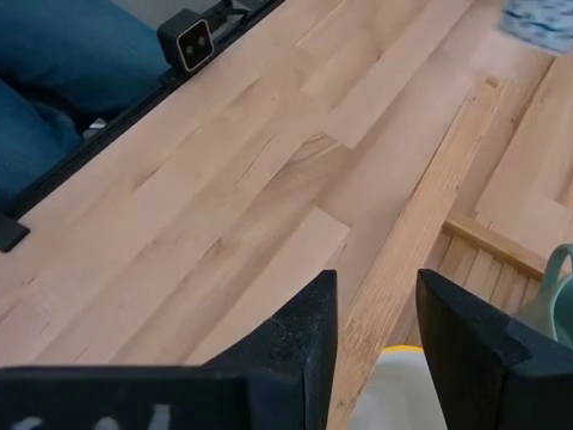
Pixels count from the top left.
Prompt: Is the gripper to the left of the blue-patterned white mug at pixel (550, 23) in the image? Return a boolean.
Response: True

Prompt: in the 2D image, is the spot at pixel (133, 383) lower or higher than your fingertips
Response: Lower

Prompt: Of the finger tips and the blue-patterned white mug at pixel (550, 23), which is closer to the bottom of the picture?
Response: The finger tips

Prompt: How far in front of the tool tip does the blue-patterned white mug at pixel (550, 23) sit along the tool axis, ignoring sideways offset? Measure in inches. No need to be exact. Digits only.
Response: 11

